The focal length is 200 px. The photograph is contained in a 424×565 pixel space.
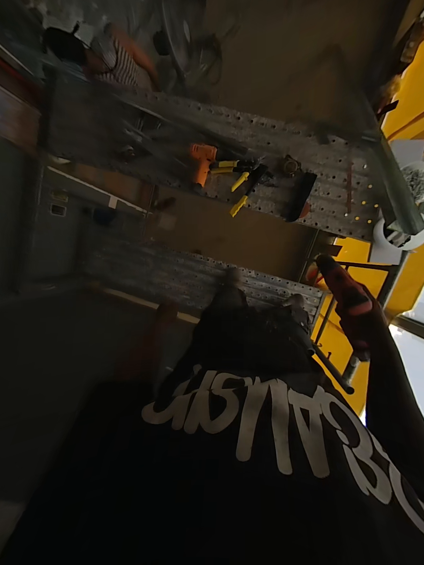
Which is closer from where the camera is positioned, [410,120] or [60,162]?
[60,162]

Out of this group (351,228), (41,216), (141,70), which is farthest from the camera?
(141,70)

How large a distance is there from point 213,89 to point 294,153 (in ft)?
6.448

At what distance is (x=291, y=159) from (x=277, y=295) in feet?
2.687

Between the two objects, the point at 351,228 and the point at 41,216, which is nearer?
the point at 351,228

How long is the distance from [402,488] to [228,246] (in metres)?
2.465

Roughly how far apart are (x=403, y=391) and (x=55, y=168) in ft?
5.738

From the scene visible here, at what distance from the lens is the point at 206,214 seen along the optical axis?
8.236 ft

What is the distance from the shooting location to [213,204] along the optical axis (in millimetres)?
2448

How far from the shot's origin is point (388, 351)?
38.5 centimetres

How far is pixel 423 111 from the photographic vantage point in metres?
1.589

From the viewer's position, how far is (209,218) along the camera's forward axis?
8.334 feet

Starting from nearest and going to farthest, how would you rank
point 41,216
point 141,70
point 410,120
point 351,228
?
1. point 351,228
2. point 41,216
3. point 141,70
4. point 410,120

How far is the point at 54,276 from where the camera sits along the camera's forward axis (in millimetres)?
1421

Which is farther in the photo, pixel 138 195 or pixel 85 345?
pixel 138 195

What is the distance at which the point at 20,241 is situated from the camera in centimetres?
111.5

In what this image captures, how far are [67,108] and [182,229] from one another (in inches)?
67.72

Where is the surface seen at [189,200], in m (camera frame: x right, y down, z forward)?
(-0.257, -0.946, 2.374)

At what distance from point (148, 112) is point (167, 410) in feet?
3.806

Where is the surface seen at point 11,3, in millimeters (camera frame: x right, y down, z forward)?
(-984, -1367, 1001)

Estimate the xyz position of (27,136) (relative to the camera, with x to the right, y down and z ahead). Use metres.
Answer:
(-0.941, -0.742, 1.041)

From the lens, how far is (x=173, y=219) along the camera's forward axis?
100.63 inches

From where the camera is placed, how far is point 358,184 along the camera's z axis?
88.2cm
